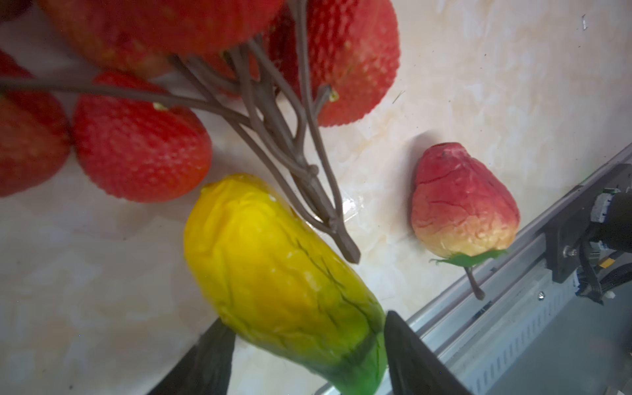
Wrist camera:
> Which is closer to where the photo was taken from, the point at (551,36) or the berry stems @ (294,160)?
the berry stems @ (294,160)
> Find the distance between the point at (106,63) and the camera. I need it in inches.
2.4in
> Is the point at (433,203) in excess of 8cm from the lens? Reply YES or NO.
YES
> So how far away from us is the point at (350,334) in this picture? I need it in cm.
8.5cm
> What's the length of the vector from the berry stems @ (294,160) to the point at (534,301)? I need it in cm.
32.4cm
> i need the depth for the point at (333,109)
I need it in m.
0.069m
